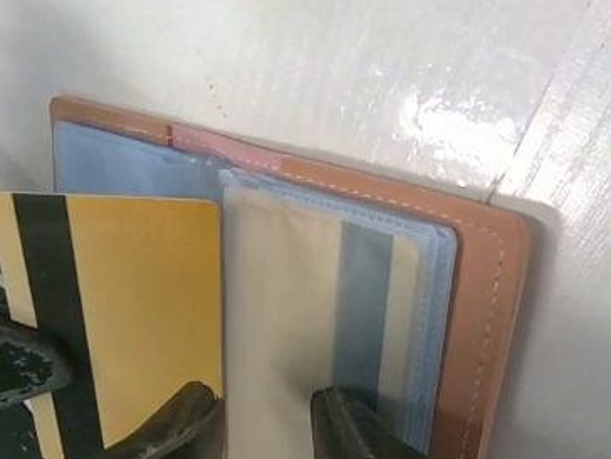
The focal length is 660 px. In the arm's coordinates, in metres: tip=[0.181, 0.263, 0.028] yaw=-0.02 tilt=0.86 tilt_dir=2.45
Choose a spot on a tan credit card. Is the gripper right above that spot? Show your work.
Tan credit card: at (113, 276)
Spot straight below the gripper: (306, 377)
Offset right in the picture ≈ -0.041 m
Offset up in the picture ≈ 0.021 m
Picture right, in the arm's axes = (cos(yaw), sin(yaw)) = (cos(-0.02), sin(-0.02)) = (1.000, -0.020)
Picture up, in the arm's axes = (-sin(yaw), cos(yaw)) = (0.020, 1.000)
Move = offset right * picture right + offset up * picture up = -0.041 * (1.000, -0.020) + 0.021 * (0.020, 1.000) = (-0.041, 0.022) m
Target = tip + move = (0.181, 0.263) + (-0.041, 0.022) = (0.140, 0.285) m
Length of the move = sqrt((-0.041)^2 + 0.022^2) = 0.047 m
Lined up (within 0.02 m)? 0.047 >= 0.02, so no
